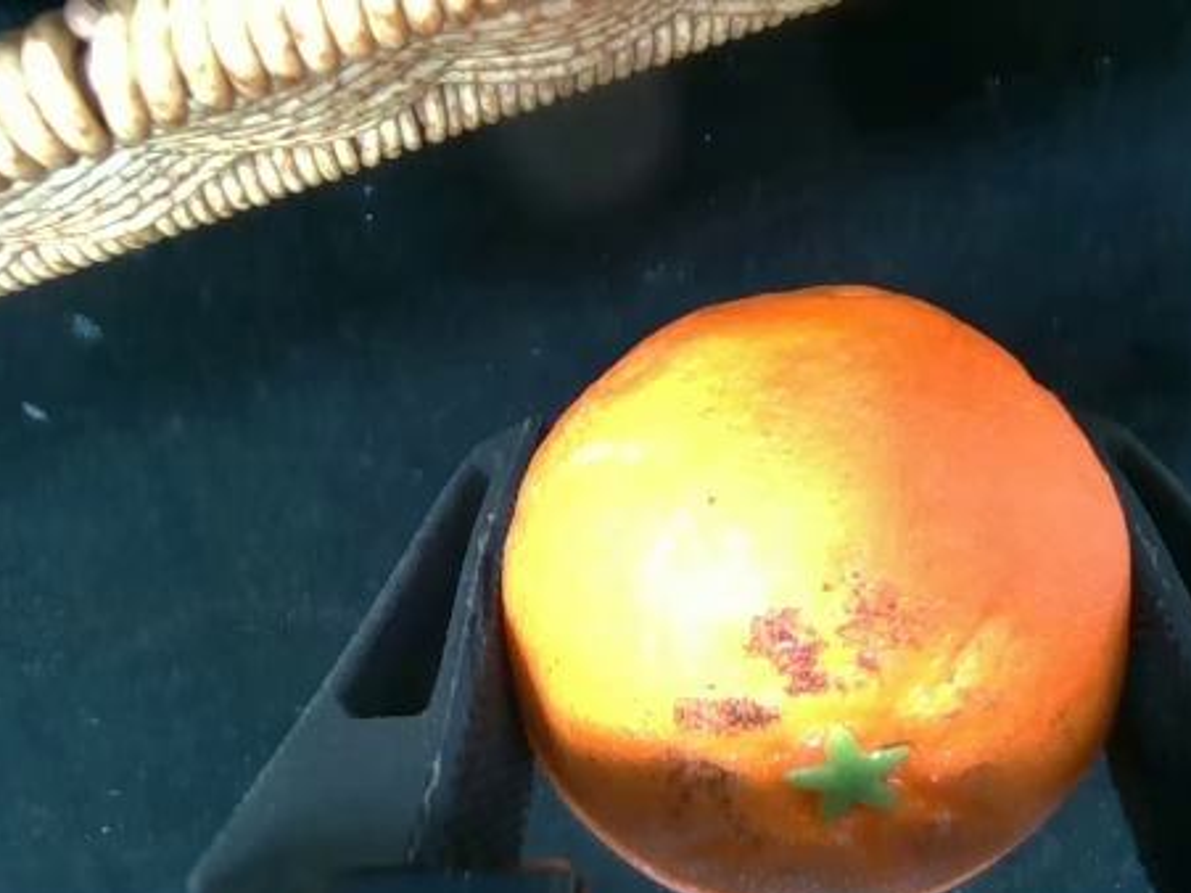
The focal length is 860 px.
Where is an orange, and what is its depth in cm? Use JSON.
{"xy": [819, 558], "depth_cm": 7.5}
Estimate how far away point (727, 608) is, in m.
0.076
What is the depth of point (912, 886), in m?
0.085
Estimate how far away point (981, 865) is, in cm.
8.6
